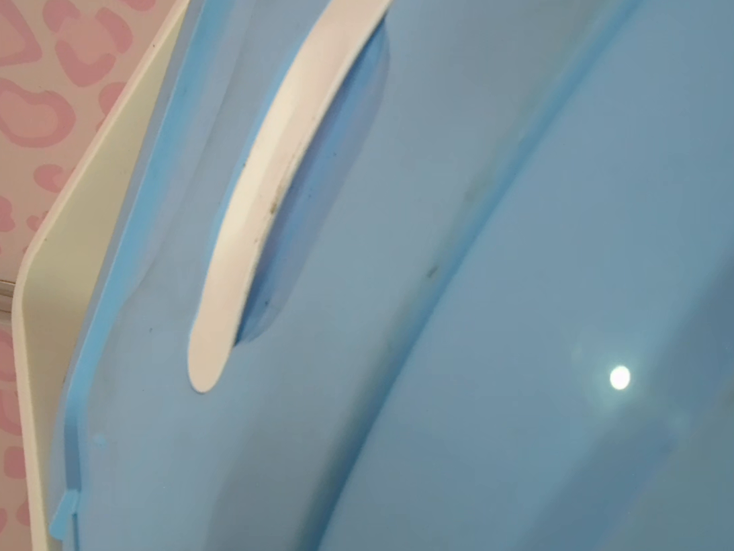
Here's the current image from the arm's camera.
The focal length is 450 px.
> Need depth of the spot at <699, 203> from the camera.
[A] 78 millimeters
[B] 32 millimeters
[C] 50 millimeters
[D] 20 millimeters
[C]
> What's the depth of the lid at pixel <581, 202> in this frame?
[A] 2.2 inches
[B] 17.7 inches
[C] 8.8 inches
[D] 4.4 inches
[A]
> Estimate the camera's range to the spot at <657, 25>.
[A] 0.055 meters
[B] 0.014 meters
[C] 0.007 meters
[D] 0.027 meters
[A]
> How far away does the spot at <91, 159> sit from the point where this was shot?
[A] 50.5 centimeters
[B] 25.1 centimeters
[B]
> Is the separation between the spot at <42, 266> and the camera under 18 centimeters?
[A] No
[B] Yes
[A]
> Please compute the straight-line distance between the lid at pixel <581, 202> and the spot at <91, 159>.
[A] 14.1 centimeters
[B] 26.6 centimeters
[B]
